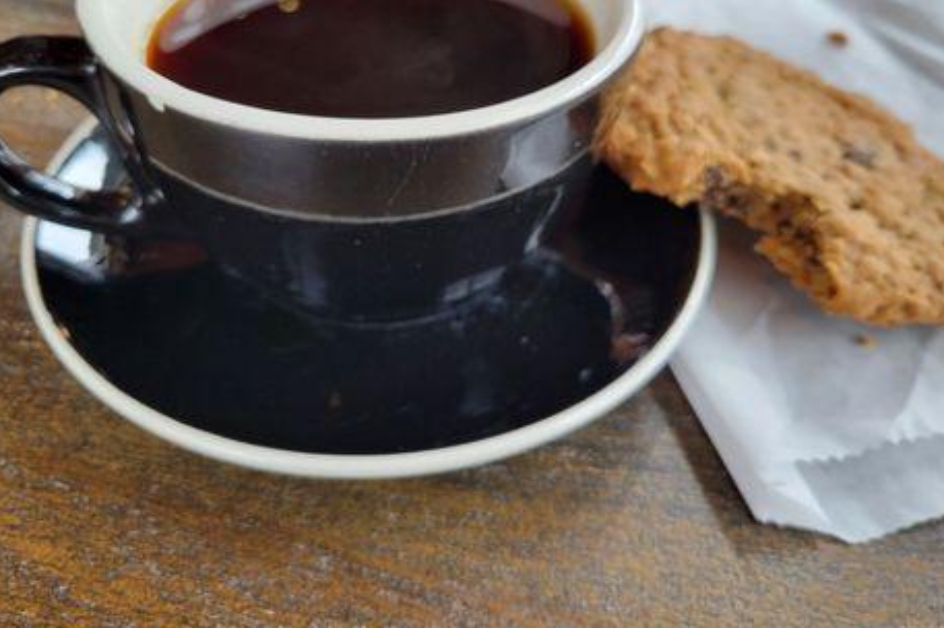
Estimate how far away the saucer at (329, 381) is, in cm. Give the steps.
Edge pixels: (32, 324), (713, 281)
Real size ≈ 11.2 cm
Size in pixels = √((713 − 32)² + (324 − 281)²) = 682 px
Focal length ≈ 1070 px
Distance = focal length × real size ÷ size in pixels = 1070 × 11.2 ÷ 682 = 17.6 cm
